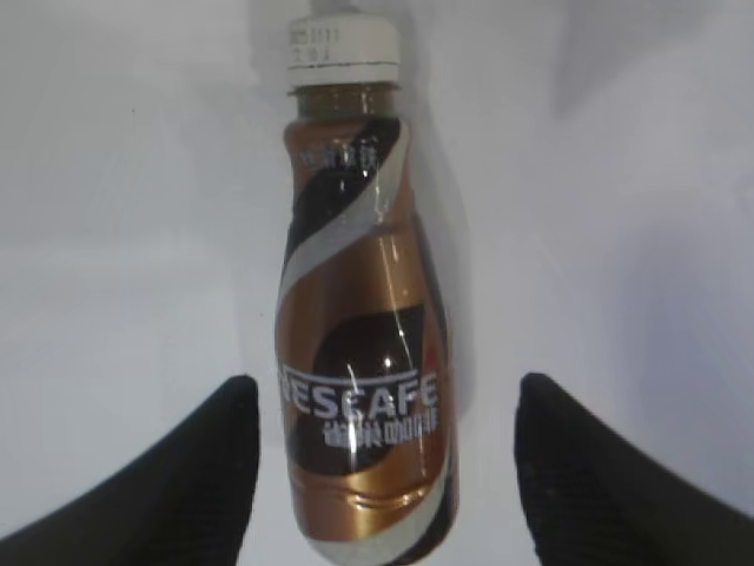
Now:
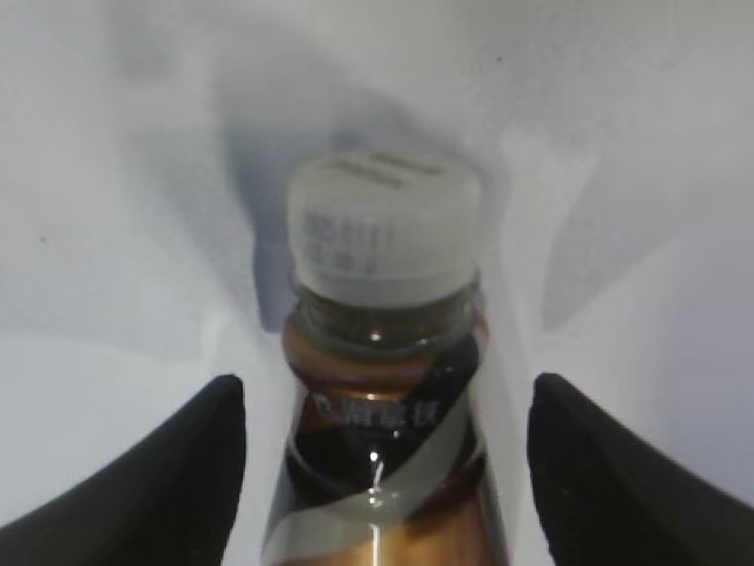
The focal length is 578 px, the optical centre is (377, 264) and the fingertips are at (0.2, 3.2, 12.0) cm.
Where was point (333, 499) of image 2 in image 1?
[319, 227]
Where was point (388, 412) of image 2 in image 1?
[344, 153]
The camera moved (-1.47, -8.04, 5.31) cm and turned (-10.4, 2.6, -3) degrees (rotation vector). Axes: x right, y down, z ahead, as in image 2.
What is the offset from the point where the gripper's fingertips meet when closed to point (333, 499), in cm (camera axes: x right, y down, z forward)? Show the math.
Match in image 1: (319, 227)
Lens distortion: small
With the camera's turn undone = (319, 227) rotated by (10.4, -2.6, 3) degrees = (295, 115)
Parallax in y = 115 - 499 = -384 px
Pixels from centre = 115 - 264 = -149 px
Depth = (focal length * move down - pixels from centre * move ahead) / parallax = (578 * (-8.04) - (-149) * 5.31) / (-384) = (-4647.12 - (-791.19)) / (-384) = -3855.93 / (-384) = 10.0 cm
Right of the camera = (x - centre x) * depth / focal length = (333 - 377) * 10.0 / 578 = -0.8 cm
Down from the camera = (y - centre y) * depth / focal length = (499 - 264) * 10.0 / 578 = 4.1 cm
From the fingertips = (right, down, depth) - fingertips = (-0.8, 4.1, 10.0) - (0.2, 3.2, 12.0) = (-1.0, 0.9, -2.0) cm
Would the fingertips close on that exact spot? yes
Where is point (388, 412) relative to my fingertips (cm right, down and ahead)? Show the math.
Match in image 1: (344, 153)
Lens distortion: small
With the camera's turn undone = (344, 153) rotated by (10.4, -2.6, 3) degrees = (324, 36)
Parallax in y = 36 - 412 = -376 px
Pixels from centre = 36 - 264 = -228 px
Depth = (focal length * move down - pixels from centre * move ahead) / parallax = (578 * (-8.04) - (-228) * 5.31) / (-376) = (-4647.12 - (-1210.68)) / (-376) = -3436.44 / (-376) = 9.1 cm
Right of the camera = (x - centre x) * depth / focal length = (388 - 377) * 9.1 / 578 = 0.2 cm
Down from the camera = (y - centre y) * depth / focal length = (412 - 264) * 9.1 / 578 = 2.3 cm
From the fingertips = (right, down, depth) - fingertips = (0.2, 2.3, 9.1) - (0.2, 3.2, 12.0) = (0.0, -0.9, -2.9) cm
Would the fingertips close on that exact spot? no
